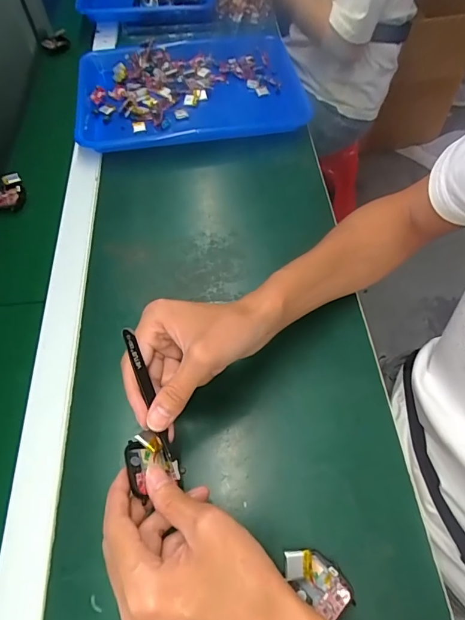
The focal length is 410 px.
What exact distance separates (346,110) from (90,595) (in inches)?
39.01

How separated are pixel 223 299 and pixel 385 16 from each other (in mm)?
743

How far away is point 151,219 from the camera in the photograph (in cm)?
52.1

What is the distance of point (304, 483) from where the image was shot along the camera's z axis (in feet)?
1.133

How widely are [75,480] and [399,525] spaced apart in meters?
0.272

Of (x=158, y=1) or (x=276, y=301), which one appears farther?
(x=158, y=1)

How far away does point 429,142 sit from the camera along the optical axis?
5.355ft

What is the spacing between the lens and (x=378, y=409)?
0.379 m

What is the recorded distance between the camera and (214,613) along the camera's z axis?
22.6cm

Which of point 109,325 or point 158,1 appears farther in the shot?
point 158,1

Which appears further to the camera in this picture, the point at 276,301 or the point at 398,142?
the point at 398,142

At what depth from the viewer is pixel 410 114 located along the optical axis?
4.755 ft

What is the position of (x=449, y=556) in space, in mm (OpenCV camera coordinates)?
(226, 257, 427)

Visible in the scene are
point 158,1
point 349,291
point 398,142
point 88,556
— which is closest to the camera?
point 88,556

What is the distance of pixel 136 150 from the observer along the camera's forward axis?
579 mm

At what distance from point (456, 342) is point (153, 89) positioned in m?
0.569

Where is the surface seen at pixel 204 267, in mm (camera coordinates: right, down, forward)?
(-33, -49, 472)

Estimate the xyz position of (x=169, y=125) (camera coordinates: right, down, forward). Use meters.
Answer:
(-0.093, -0.271, 0.599)

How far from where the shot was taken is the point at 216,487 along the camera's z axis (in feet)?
1.145

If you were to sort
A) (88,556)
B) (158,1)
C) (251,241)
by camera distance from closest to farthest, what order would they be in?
(88,556) < (251,241) < (158,1)

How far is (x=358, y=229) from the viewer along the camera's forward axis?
1.386 feet

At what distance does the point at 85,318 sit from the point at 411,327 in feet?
3.320

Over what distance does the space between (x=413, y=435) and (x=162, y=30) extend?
793 mm
